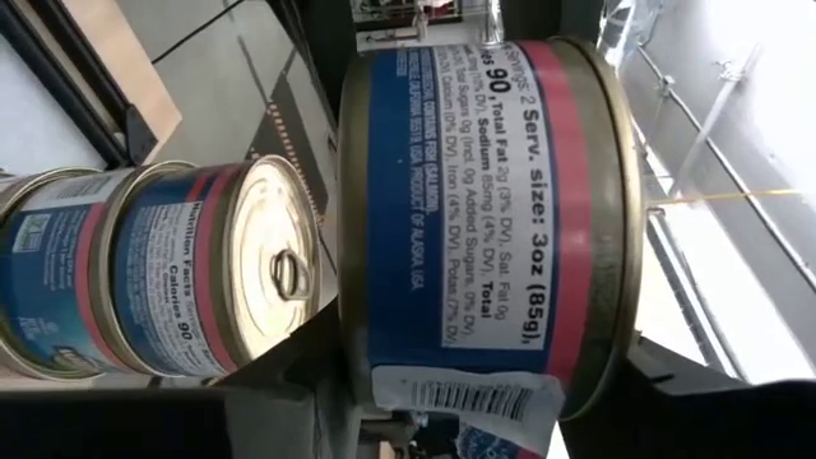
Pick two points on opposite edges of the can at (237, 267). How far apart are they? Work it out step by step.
True size ≈ 8.8 cm
Edge pixels: (114, 287), (318, 254)
Apparent size = √((318 - 114)² + (287 - 254)²) = 207 px
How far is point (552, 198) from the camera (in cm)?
6.3
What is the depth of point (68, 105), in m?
0.463
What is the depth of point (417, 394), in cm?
7.4
